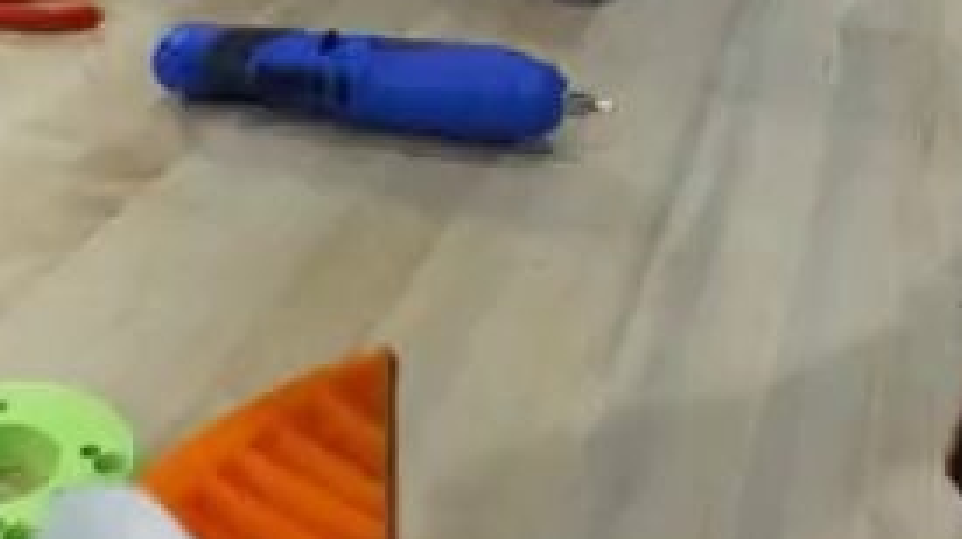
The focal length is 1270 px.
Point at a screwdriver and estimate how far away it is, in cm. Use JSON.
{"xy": [460, 92], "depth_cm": 59.7}
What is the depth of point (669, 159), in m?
0.616
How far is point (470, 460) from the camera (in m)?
0.431
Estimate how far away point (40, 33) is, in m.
0.722
